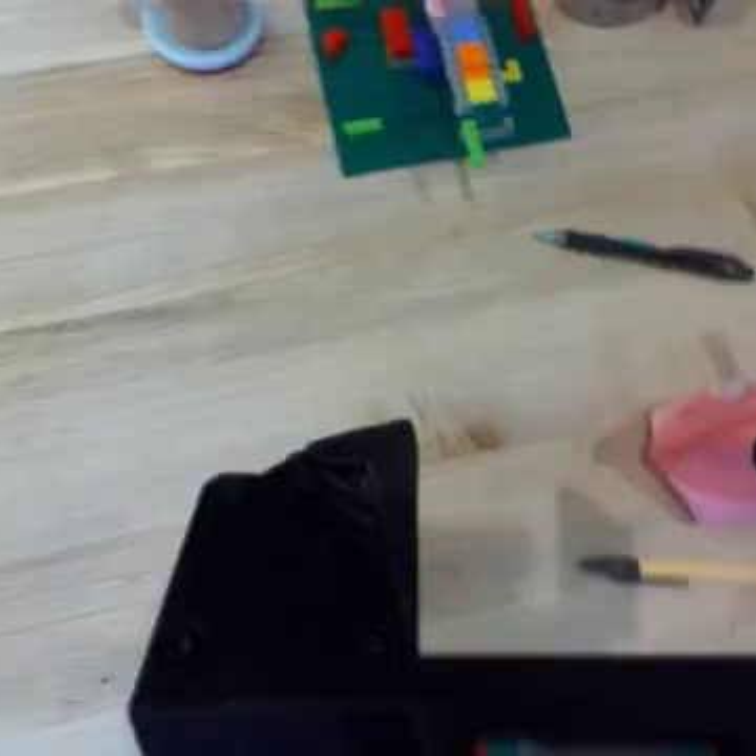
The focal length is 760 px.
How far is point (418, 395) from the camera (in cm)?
47.4
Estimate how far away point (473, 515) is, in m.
0.46
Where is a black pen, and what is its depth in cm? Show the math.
Location: (710, 263)
Opposite edges: (539, 231), (753, 272)
Apparent span = sqrt((753 - 539)**2 + (272 - 231)**2) = 218 px
Physical span ~ 14.3 cm
Distance from the camera = focal length * physical span / apparent span = 760 * 14.3 / 218 = 49.9 cm
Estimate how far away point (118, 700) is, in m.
0.42
